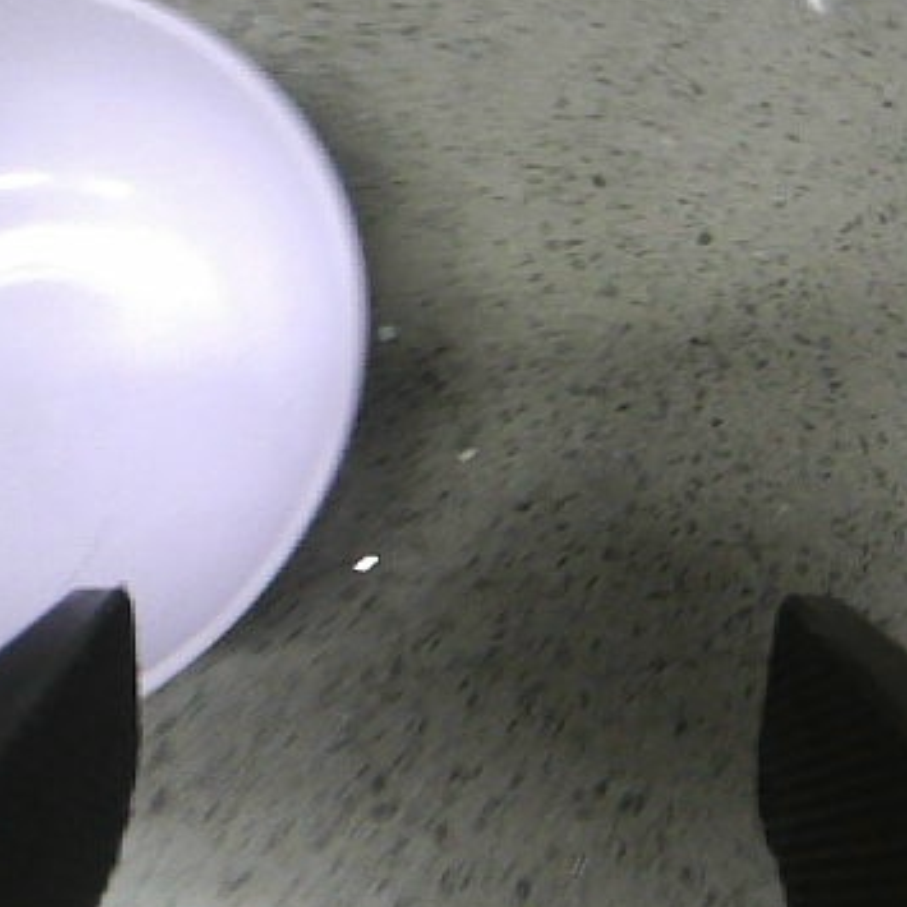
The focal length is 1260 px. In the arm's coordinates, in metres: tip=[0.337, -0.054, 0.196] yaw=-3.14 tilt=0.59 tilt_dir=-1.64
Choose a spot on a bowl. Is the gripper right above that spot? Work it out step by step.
Bowl: pixel (6, 279)
Where the gripper would land: (410, 663)
Gap right in the picture ≈ -0.085 m
Gap up in the picture ≈ 0.075 m
Picture right, in the arm's axes = (cos(yaw), sin(yaw)) = (cos(-3.14), sin(-3.14)) = (-1.000, -0.002)
Picture up, in the arm's axes = (-sin(yaw), cos(yaw)) = (0.002, -1.000)
Move = gap right × picture right + gap up × picture up = -0.085 × (-1.000, -0.002) + 0.075 × (0.002, -1.000) = (0.085, -0.075) m
New position = tip + move = (0.337, -0.054) + (0.085, -0.075) = (0.422, -0.129) m
Distance to move = √(0.085² + (-0.075)²) = 0.113 m
Lined up (within 0.02 m)? 0.113 ≥ 0.02, so no
